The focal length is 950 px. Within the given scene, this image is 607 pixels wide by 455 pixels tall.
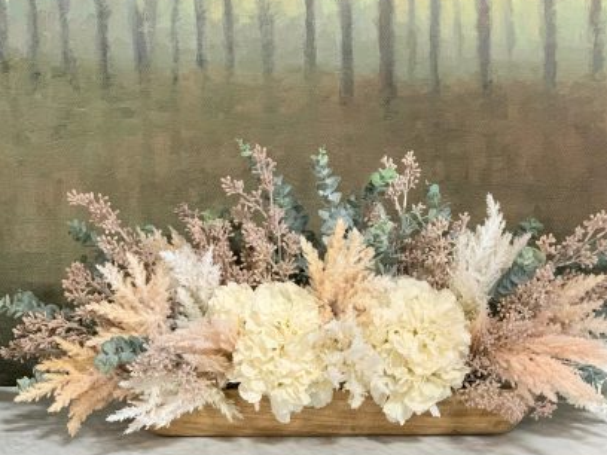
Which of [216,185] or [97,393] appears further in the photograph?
[216,185]

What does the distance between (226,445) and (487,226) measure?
457 millimetres

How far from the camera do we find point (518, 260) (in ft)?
4.13

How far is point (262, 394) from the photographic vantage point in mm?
1247

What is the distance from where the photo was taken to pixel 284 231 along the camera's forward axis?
4.29 feet

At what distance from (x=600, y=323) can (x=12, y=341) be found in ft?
2.92

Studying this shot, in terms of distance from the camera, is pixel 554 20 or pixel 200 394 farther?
pixel 554 20

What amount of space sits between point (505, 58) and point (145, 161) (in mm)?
609

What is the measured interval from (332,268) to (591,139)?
0.54 metres

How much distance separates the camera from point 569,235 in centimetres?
154

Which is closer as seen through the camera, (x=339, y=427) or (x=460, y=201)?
(x=339, y=427)

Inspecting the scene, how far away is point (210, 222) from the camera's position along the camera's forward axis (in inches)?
52.7

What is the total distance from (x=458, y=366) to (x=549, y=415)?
0.16m

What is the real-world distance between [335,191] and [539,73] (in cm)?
41

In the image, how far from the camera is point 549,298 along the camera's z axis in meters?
1.26

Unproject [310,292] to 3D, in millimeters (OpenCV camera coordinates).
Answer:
(9, 87, 1275)

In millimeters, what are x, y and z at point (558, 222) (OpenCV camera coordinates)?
(416, -9, 1538)

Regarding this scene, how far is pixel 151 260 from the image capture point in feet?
4.45

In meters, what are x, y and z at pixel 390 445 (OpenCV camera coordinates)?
(0.12, 0.29, 1.25)

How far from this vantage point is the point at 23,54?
1.59m

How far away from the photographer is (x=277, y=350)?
1.21 metres
